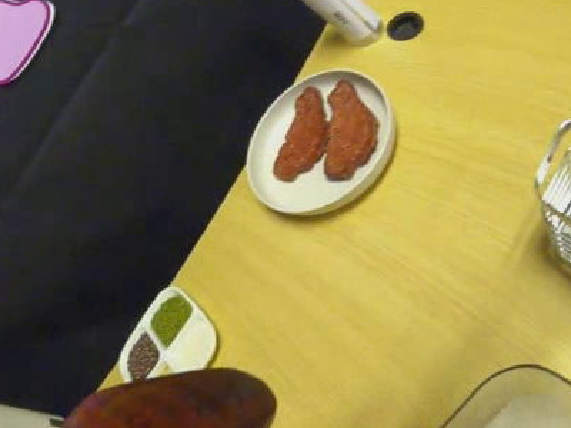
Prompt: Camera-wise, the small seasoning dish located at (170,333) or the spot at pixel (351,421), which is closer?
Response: the spot at pixel (351,421)

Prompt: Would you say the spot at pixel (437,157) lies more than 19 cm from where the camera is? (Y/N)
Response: Y

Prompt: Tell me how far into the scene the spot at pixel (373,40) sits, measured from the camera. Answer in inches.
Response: 23 in

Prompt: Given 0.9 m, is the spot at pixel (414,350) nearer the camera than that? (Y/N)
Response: Y

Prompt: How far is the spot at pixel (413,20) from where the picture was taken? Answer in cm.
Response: 55 cm

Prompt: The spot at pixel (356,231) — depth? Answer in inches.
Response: 19 in

